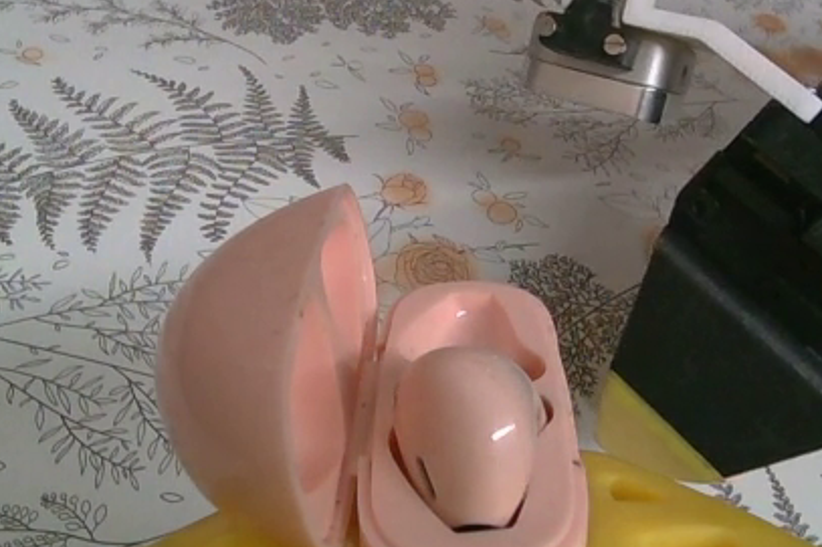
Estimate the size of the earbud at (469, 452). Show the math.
Real span ≈ 1.5 cm
Endpoints: (469, 348), (469, 529)
Span in the image = 529 − 348 = 181 px
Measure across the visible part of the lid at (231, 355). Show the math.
Real span ≈ 2.0 cm
Endpoints: (161, 346), (359, 374)
Span in the image = √((359 − 161)² + (374 − 346)²) = 200 px
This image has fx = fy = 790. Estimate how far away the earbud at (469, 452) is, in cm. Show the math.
Depth = focal length × real span / span in the image = 790 × 1.5 / 181 = 6.5 cm
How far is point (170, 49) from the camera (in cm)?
33.7
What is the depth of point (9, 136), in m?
0.28
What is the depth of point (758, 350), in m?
0.17
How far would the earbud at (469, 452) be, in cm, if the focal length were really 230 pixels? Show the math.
Depth = focal length × real span / span in the image = 230 × 1.5 / 181 = 1.9 cm
